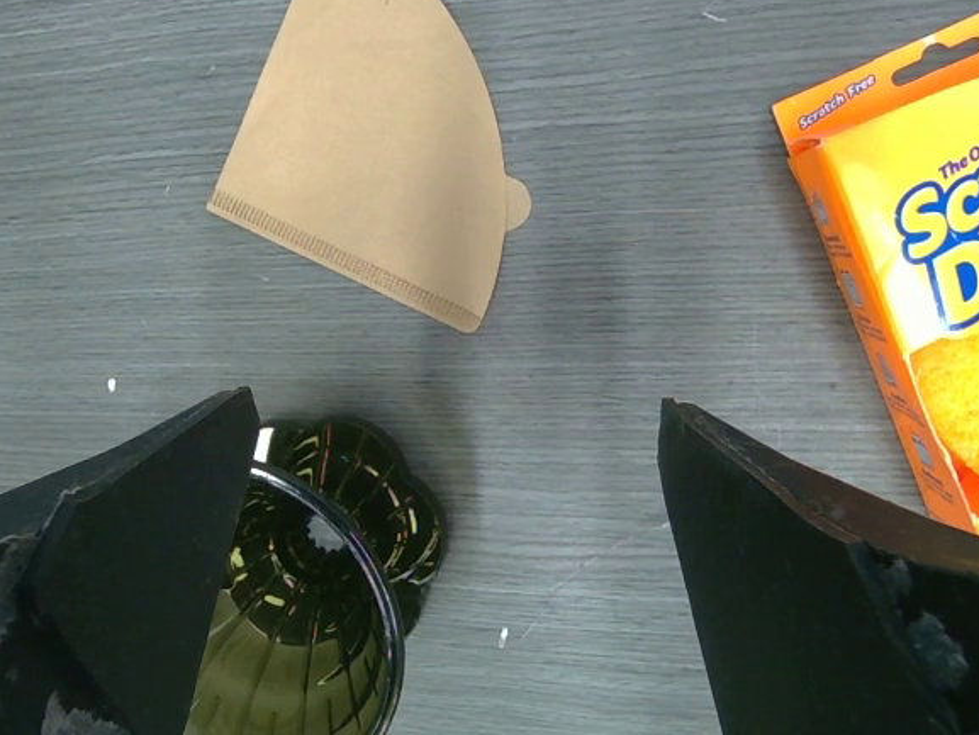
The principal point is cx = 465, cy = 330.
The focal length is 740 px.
- Determine the 3D coordinates of the brown paper coffee filter in the camera frame, defined as x right, y down, z forward, and express them in centimetres.
= (-3.8, -5.8, 27.0)
